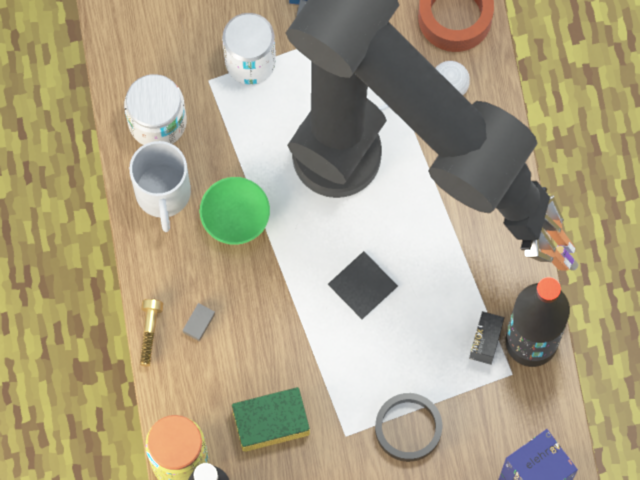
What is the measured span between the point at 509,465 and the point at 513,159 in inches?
16.91

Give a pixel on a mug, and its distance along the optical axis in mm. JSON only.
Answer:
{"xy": [160, 180], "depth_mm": 3788}

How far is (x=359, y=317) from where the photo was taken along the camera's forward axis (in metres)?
3.735

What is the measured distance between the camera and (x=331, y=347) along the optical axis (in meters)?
3.724

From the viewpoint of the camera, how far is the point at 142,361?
12.139 feet

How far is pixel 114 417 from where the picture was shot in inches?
179.77

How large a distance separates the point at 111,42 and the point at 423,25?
1.509 feet

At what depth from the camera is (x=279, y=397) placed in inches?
144.28

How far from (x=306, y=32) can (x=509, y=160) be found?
1.077ft

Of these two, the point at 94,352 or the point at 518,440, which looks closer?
the point at 518,440

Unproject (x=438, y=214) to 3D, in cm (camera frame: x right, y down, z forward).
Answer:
(17.1, -3.7, 377.6)

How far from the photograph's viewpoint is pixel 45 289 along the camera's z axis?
4.628m

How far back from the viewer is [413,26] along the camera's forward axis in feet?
12.647

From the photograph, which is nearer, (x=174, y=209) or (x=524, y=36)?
(x=174, y=209)

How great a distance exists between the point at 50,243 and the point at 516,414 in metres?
1.241

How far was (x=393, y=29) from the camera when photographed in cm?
325.0

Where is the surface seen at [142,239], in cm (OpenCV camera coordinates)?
(-25.6, -0.1, 376.9)

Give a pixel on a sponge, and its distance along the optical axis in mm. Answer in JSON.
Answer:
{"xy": [271, 419], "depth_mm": 3656}
